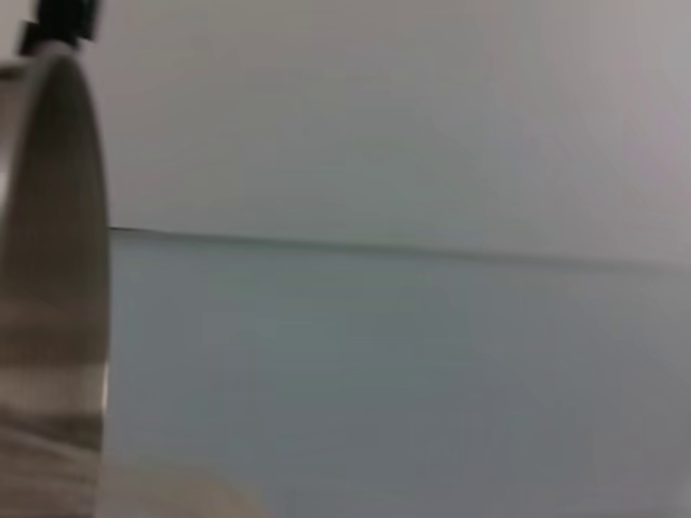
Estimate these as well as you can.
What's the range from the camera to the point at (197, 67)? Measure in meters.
The point at (197, 67) sits about 0.643m away.

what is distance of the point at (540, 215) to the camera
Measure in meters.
The camera is 0.780m from the point at (540, 215).

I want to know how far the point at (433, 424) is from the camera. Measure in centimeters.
Maybe 66.0cm.

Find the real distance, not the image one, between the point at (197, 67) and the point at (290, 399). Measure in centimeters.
It's about 34.2cm.

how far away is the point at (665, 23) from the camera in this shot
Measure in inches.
26.3in from the camera.

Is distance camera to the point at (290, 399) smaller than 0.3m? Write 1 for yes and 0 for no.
0

